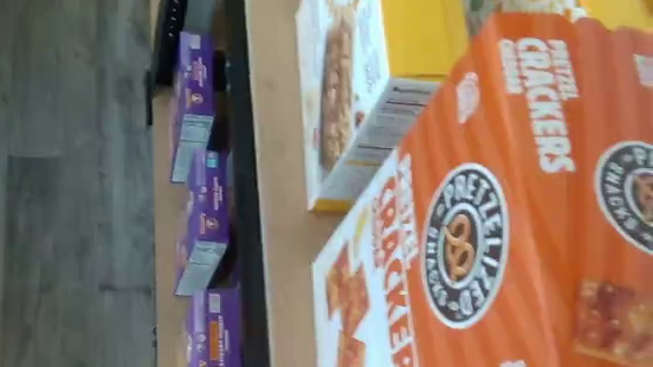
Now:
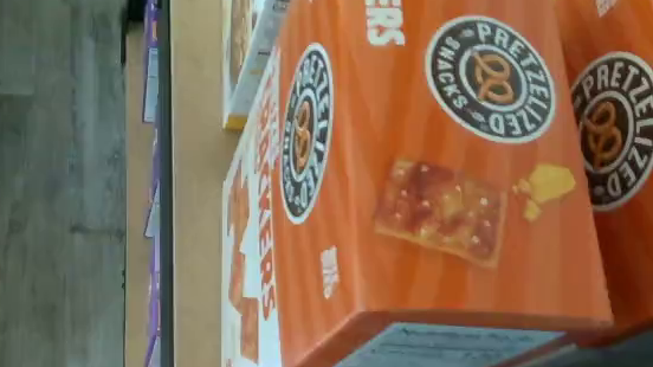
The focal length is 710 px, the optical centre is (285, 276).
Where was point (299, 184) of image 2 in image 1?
[457, 291]
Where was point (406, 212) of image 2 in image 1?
[600, 331]
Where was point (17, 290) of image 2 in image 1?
[48, 350]
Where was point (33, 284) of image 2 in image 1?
[64, 343]
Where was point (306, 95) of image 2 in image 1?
[463, 209]
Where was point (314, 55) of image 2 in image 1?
[472, 173]
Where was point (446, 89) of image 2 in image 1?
[617, 212]
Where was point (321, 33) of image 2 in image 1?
[483, 156]
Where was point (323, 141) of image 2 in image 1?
[495, 257]
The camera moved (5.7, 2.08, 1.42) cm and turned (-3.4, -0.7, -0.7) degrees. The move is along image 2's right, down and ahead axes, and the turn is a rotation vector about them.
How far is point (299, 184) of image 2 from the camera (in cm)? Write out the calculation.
In image 1: (457, 291)
Lens distortion: small
Without the rotation = (457, 291) rotated by (3.4, 0.7, 0.7) degrees = (466, 251)
Shift in x = 466 − 299 = 167 px
Pixels from centre = 466 − 285 = 181 px
Depth = (focal length × move right − pixels from centre × move ahead) / shift = (710 × 5.7 − 181 × 1.42) / 167 = (4047 − 257.02) / 167 = 3789.98 / 167 = 22.7 cm
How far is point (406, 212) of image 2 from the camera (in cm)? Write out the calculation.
In image 1: (600, 331)
Lens distortion: small
Without the rotation = (600, 331) rotated by (3.4, 0.7, 0.7) degrees = (609, 293)
Shift in x = 609 − 406 = 203 px
Pixels from centre = 609 − 285 = 324 px
Depth = (focal length × move right − pixels from centre × move ahead) / shift = (710 × 5.7 − 324 × 1.42) / 203 = (4047 − 460.08) / 203 = 3586.92 / 203 = 17.7 cm
